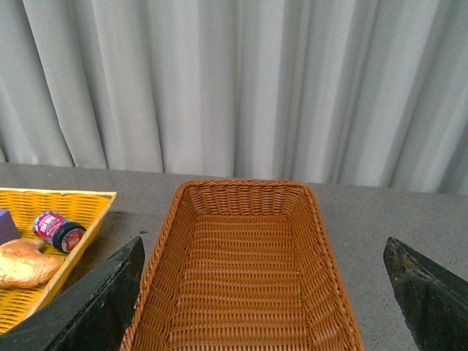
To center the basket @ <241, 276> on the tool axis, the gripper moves 0.1 in right and 10.5 in down.
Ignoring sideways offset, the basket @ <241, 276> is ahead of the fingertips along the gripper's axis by 8.7 in.
